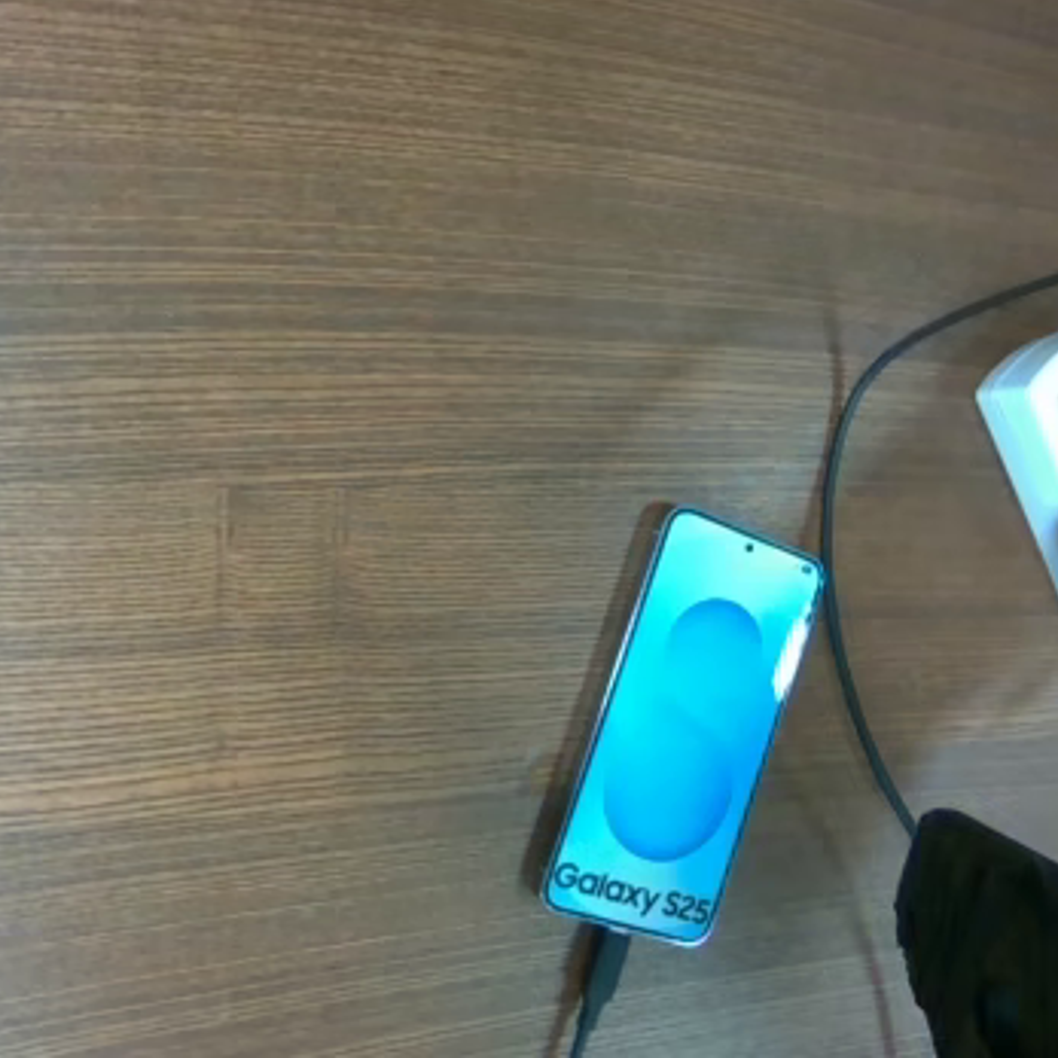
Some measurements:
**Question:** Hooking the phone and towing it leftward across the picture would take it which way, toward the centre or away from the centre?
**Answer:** Toward the centre.

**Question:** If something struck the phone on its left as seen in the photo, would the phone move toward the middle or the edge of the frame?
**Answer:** The edge.

